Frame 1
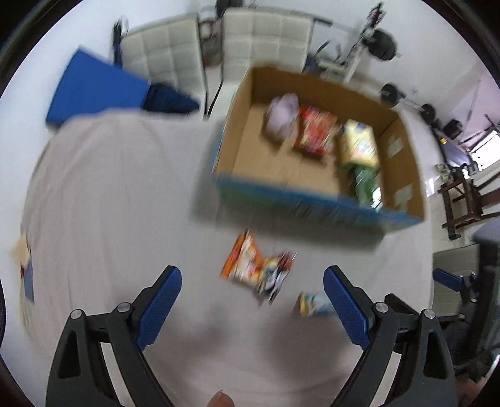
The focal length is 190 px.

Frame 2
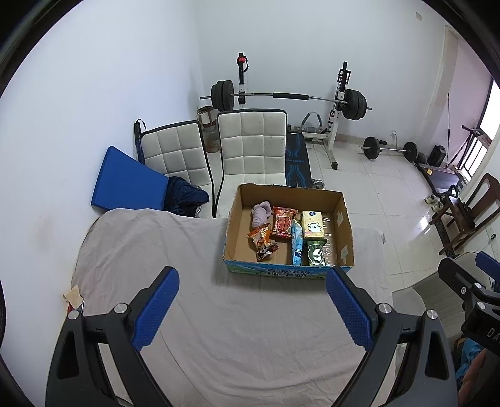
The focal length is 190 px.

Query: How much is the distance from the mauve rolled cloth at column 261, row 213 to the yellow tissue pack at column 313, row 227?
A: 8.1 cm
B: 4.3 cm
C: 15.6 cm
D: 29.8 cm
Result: C: 15.6 cm
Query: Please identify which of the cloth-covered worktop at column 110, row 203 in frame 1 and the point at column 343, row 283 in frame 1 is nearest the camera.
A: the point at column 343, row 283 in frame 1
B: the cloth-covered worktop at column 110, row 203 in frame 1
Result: A: the point at column 343, row 283 in frame 1
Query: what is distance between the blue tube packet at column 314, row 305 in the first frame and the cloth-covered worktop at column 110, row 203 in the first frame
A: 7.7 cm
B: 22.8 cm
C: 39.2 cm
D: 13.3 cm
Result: C: 39.2 cm
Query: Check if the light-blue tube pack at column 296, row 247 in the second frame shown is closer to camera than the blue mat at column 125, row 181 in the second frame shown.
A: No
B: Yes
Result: B: Yes
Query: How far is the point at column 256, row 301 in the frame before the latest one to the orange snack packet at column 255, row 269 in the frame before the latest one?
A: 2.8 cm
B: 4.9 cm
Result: B: 4.9 cm
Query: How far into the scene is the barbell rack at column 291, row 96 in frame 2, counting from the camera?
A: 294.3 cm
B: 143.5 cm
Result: B: 143.5 cm
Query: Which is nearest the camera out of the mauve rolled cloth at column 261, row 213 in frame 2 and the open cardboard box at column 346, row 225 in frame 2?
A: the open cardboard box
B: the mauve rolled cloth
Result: A: the open cardboard box
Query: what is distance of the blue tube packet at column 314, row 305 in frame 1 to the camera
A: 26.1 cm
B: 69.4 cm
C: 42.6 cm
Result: A: 26.1 cm
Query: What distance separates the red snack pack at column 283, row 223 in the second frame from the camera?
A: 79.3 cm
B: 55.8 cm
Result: B: 55.8 cm
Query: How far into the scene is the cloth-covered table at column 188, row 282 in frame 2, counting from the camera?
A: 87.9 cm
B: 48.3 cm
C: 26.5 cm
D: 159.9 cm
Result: B: 48.3 cm
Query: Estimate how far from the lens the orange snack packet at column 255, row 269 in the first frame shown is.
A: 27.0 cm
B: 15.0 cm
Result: A: 27.0 cm
